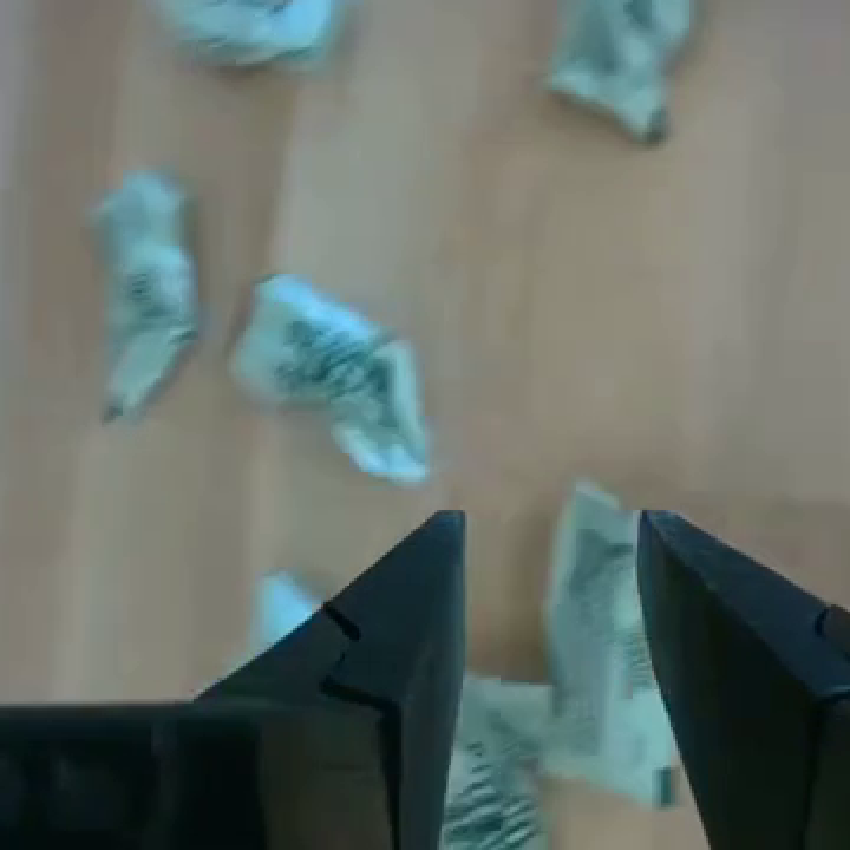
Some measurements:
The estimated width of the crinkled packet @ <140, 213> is 20 mm.
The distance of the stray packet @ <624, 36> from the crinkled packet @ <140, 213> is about 108 mm.
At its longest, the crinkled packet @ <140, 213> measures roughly 48 mm.
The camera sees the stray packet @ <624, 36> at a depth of 151 mm.
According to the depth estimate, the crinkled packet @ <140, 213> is 166 mm from the camera.
